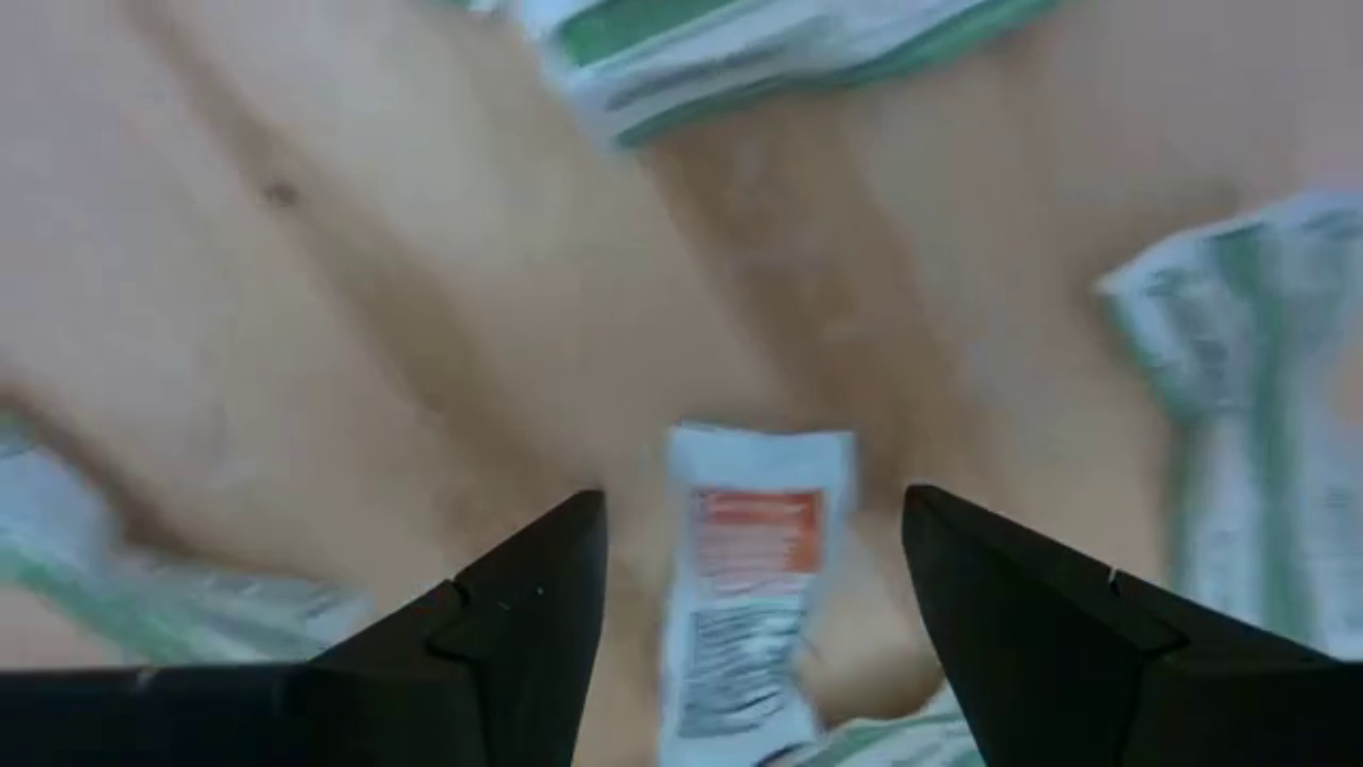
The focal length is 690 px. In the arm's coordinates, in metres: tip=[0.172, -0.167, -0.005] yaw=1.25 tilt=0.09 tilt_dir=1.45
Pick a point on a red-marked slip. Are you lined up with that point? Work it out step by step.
Red-marked slip: at (744, 586)
Going straight down, the gripper lands at: (751, 510)
Gap right in the picture ≈ -0.001 m
Gap up in the picture ≈ -0.014 m
Picture right, in the arm's axes = (cos(yaw), sin(yaw)) = (cos(1.25), sin(1.25)) = (0.315, 0.949)
Picture up, in the arm's axes = (-sin(yaw), cos(yaw)) = (-0.949, 0.315)
Move = gap right × picture right + gap up × picture up = -0.001 × (0.315, 0.949) + (-0.014) × (-0.949, 0.315) = (0.013, -0.005) m
New position = tip + move = (0.172, -0.167) + (0.013, -0.005) = (0.185, -0.172) m
Distance to move = √(0.013² + (-0.005)²) = 0.014 m
Lined up (within 0.02 m)? 0.014 < 0.02, so yes
